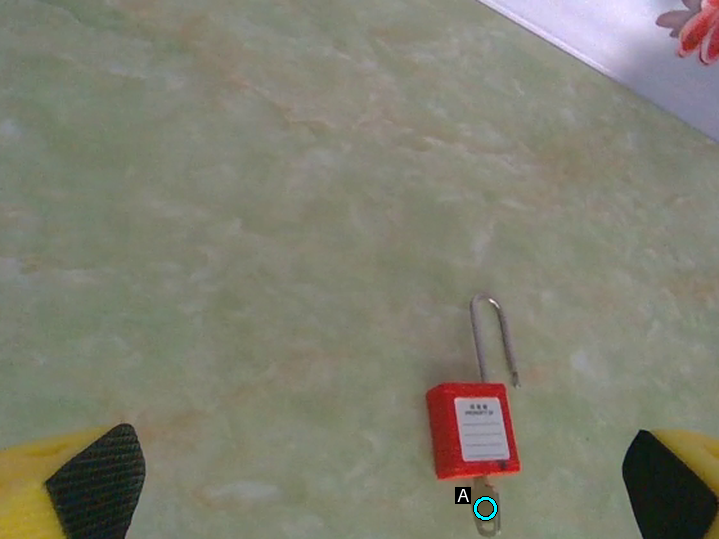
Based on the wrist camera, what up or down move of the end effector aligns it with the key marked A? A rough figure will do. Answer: A correction of 16 cm down.
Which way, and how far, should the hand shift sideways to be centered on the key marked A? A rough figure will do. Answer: Looks like 5 cm right.
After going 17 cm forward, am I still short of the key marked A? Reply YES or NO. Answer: NO.
